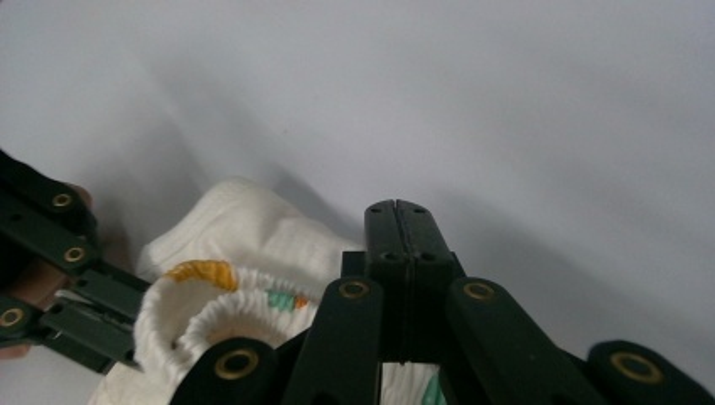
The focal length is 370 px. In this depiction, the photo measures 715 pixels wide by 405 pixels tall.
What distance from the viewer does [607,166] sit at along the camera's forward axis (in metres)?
0.117

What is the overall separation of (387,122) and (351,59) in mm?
41

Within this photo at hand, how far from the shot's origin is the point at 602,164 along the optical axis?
11.8cm

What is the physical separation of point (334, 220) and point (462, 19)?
3.95 inches

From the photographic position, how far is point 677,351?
9.7cm

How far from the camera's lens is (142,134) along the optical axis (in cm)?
21.4

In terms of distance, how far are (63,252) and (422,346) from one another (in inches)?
4.75

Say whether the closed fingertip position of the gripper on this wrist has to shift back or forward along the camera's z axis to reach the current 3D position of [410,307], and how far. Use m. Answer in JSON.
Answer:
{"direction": "back", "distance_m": 0.037}

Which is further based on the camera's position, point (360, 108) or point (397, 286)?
point (360, 108)

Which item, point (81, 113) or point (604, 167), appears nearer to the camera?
point (604, 167)

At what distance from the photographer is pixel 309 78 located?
178 mm

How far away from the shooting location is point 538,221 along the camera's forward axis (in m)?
0.119

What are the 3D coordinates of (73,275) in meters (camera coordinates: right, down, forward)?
(-0.095, 0.025, 0.121)

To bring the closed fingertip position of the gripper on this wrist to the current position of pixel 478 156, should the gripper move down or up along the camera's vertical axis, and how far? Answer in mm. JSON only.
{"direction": "up", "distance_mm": 23}

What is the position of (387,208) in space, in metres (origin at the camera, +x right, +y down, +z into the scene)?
(0.008, 0.002, 0.103)

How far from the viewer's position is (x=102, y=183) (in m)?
0.216

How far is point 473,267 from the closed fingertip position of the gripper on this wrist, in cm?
3.5

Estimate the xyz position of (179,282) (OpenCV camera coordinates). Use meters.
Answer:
(-0.046, 0.021, 0.095)

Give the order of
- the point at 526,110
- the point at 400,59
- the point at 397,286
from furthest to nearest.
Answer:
1. the point at 400,59
2. the point at 526,110
3. the point at 397,286

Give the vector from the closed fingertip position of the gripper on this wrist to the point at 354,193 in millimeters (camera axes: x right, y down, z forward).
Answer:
(-10, -10, 34)

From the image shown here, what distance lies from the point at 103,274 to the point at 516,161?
0.480 feet

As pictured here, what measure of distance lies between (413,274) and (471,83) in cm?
9.8

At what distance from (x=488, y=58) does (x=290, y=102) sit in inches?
3.57

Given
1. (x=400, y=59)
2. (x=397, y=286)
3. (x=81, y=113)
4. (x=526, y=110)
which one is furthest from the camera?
(x=81, y=113)

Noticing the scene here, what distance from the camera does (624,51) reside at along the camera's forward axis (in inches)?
4.97

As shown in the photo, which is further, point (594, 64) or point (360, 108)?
point (360, 108)

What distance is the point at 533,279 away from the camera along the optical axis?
0.375 feet
